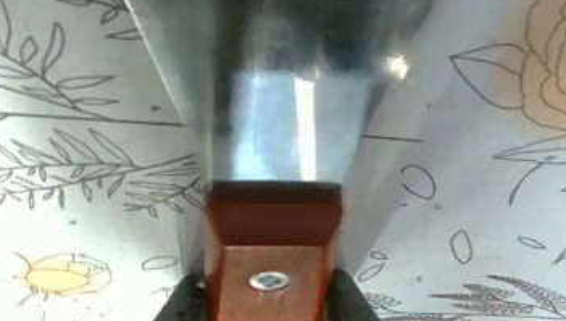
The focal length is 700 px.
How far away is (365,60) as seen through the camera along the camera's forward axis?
0.321 feet

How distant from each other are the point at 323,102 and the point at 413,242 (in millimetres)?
45

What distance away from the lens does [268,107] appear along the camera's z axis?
10.5 cm

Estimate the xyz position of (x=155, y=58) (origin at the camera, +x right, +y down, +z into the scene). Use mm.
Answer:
(-18, -14, 97)

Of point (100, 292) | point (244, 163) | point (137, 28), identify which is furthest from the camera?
point (100, 292)

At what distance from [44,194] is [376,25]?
0.066 meters

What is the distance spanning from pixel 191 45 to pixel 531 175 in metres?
0.063

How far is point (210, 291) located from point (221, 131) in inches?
1.30

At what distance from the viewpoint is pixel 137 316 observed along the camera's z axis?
0.159 meters

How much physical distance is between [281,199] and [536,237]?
2.11 inches

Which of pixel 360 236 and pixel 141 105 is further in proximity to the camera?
pixel 360 236

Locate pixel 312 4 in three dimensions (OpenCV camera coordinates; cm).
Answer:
(0.4, -2.0, 9.0)

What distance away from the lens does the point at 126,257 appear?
0.454 ft

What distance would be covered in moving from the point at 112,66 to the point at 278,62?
0.023 metres

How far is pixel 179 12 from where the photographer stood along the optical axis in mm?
91

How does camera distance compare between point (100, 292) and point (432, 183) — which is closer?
point (432, 183)

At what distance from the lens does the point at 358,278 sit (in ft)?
0.483

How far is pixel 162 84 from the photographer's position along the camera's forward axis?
0.332ft

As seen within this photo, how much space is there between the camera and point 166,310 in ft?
0.385

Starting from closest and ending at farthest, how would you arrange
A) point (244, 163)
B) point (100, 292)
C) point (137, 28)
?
1. point (137, 28)
2. point (244, 163)
3. point (100, 292)

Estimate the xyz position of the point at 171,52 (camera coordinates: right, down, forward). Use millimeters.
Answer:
(-15, -15, 96)

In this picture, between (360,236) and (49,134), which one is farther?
(360,236)

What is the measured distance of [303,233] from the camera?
0.371 feet
